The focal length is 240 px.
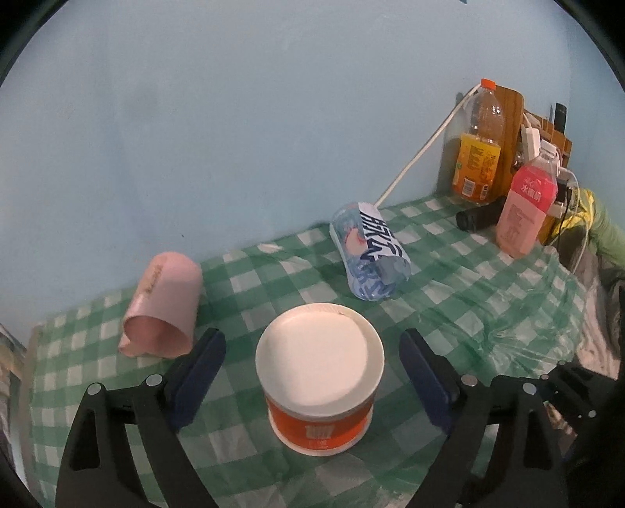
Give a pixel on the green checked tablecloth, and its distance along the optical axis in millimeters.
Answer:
(449, 297), 253 millimeters

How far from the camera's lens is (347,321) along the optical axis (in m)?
0.119

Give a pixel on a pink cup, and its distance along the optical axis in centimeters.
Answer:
[164,309], 18.0 centimeters

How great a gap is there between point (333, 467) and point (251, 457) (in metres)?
0.066

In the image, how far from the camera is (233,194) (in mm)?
288

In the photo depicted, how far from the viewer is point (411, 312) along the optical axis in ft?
0.803

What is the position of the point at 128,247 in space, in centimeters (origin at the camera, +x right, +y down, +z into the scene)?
(-24.9, -2.1, 25.8)

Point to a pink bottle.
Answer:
(527, 207)

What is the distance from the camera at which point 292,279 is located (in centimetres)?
29.2

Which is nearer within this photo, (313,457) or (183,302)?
(313,457)

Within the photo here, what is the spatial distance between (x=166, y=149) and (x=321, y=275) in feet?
0.792

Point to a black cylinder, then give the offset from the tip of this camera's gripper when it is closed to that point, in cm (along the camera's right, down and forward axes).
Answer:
[481, 219], offset (29.7, -11.1, 21.0)

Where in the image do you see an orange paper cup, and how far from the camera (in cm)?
[318,391], 9.2 cm

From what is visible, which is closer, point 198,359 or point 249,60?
point 198,359

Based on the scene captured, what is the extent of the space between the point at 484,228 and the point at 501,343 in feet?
0.791

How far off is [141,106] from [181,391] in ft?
0.909

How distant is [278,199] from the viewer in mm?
321

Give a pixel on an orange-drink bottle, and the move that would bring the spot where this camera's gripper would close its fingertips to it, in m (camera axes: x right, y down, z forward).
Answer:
(479, 149), offset (0.297, -0.237, 0.183)

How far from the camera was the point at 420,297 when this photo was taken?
25.9 centimetres

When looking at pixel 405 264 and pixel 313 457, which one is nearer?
pixel 313 457

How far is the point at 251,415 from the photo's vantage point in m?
0.171

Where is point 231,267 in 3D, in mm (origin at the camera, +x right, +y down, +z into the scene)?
(-108, 6, 311)

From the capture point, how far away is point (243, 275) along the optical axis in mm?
299
